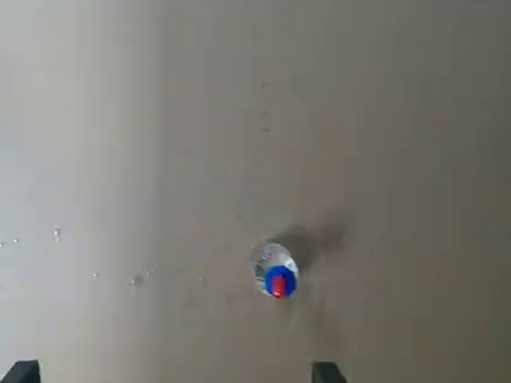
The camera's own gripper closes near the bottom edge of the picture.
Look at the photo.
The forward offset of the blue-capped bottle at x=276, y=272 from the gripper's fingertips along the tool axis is 0.351m.
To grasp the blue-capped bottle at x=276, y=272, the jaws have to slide right.
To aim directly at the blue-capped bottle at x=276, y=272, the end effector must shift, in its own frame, down.
